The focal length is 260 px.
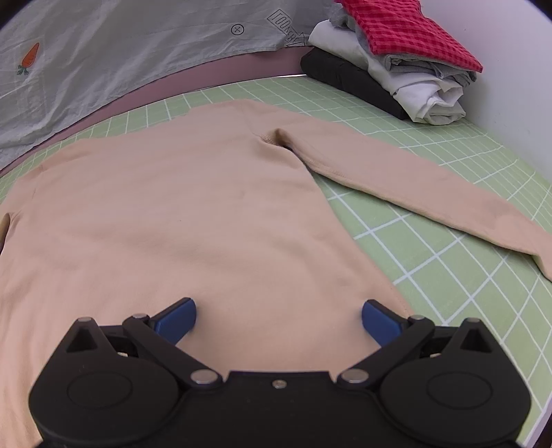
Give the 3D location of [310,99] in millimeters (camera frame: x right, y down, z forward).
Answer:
(50, -241, 396)

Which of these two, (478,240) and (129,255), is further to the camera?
(478,240)

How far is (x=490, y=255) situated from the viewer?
0.183m

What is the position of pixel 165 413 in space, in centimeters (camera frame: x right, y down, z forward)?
(-2.4, 3.6, 4.0)

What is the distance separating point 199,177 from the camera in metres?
0.233

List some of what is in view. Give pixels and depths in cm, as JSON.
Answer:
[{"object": "peach sweater", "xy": [179, 214], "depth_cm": 19.9}]

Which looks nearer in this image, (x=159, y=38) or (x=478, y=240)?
(x=478, y=240)

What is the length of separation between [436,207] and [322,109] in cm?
24.3

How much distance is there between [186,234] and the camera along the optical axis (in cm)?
18.5

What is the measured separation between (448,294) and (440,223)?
0.076m

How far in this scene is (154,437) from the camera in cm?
3.3

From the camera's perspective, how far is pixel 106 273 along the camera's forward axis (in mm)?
159

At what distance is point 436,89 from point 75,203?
1.766ft

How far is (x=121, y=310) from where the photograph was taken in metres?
0.142

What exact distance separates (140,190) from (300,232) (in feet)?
0.528

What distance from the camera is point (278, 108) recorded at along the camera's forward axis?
0.329 m

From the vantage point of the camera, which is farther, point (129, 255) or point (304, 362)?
point (129, 255)

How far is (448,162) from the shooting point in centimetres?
28.5
